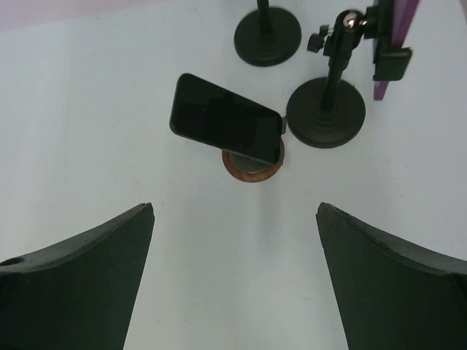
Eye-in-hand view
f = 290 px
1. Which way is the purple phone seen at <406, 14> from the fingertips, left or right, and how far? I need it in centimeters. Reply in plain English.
The side offset from the fingertips to the purple phone seen at <406, 14> works out to 11.8 centimeters to the right.
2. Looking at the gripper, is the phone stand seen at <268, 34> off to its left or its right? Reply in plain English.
In this image, the phone stand seen at <268, 34> sits on the gripper's right.
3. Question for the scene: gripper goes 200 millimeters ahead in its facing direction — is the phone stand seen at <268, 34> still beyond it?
Yep.
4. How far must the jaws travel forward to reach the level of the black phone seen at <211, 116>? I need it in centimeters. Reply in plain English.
Counting only the direction the gripper points, the black phone seen at <211, 116> is ahead of the jaw tips by 17.0 centimeters.
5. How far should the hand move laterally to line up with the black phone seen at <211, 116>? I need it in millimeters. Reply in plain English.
Seen from the wrist camera, the black phone seen at <211, 116> is offset from the fingertips by 26 millimeters to the left.
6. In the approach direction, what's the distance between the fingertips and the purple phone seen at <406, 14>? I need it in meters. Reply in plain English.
Moving straight along its axis, the tool tip reaches the level of the purple phone seen at <406, 14> after 0.128 meters.
